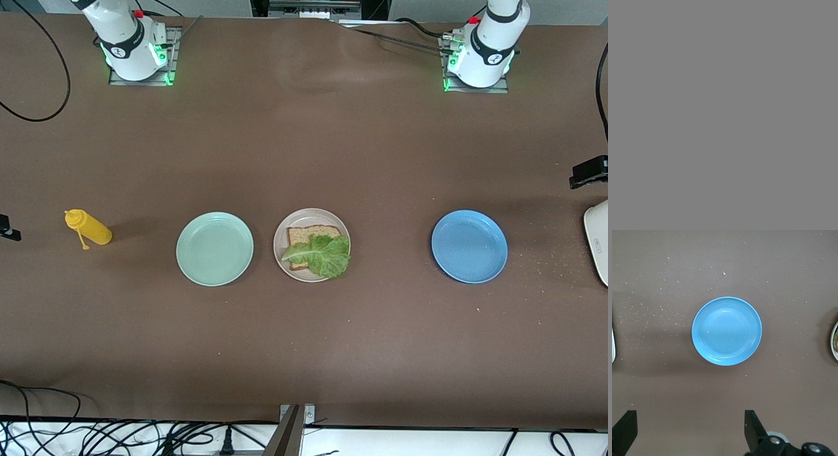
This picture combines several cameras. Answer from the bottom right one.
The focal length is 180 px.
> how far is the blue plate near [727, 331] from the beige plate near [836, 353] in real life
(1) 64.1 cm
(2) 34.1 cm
(2)
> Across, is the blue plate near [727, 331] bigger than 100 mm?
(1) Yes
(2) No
(1)
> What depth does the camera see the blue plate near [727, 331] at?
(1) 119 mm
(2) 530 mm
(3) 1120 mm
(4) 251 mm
(2)
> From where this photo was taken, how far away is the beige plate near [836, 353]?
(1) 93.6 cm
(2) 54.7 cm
(2)
